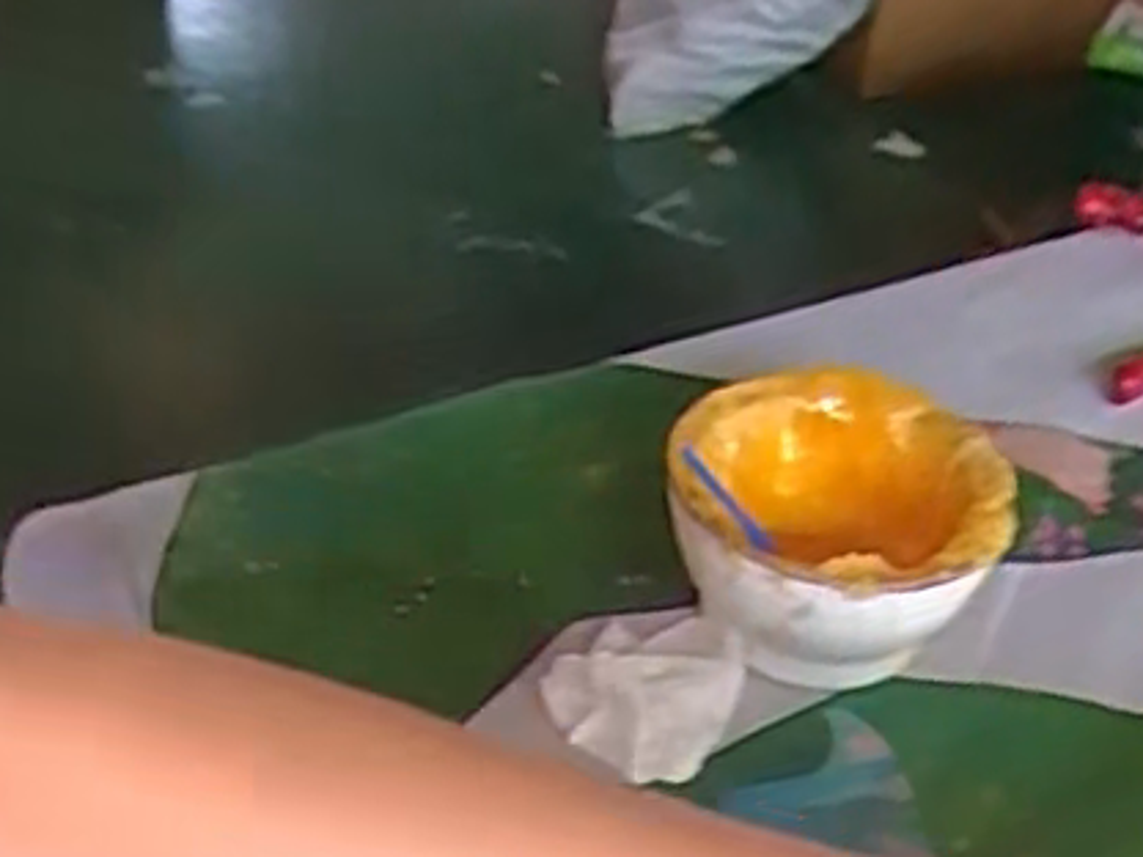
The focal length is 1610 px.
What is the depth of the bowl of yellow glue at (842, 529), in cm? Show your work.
Opposite edges: (672, 526), (1017, 526)
Actual span ≈ 10.5 cm
Span in the image = 1017 - 672 = 345 px
Distance = focal length * actual span / span in the image = 1610 * 10.5 / 345 = 49.0 cm
